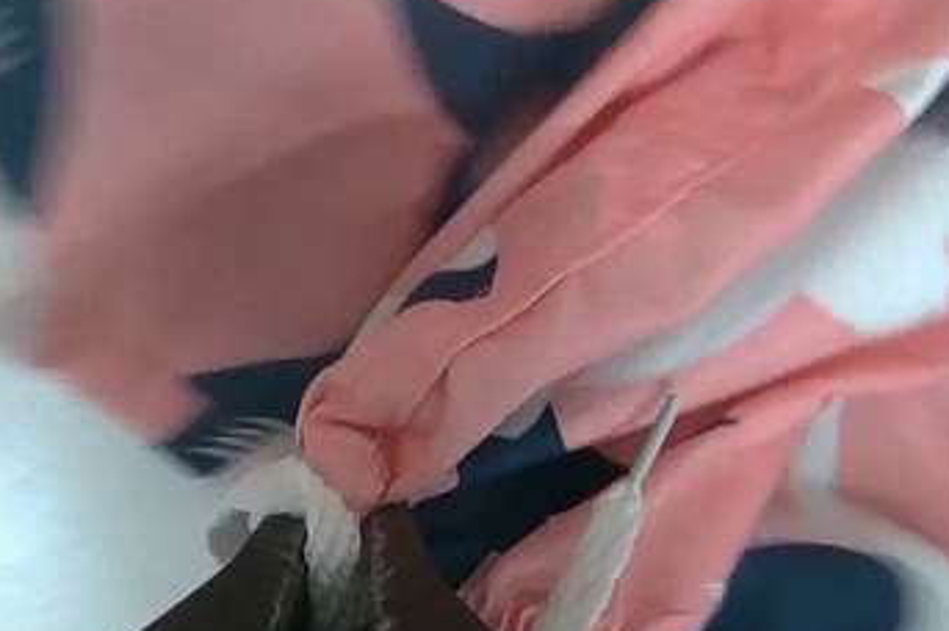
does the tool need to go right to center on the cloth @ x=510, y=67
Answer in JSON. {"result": true}
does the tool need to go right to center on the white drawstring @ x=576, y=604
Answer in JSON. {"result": true}
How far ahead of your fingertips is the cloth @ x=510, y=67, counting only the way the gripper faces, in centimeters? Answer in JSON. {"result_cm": 5.8}
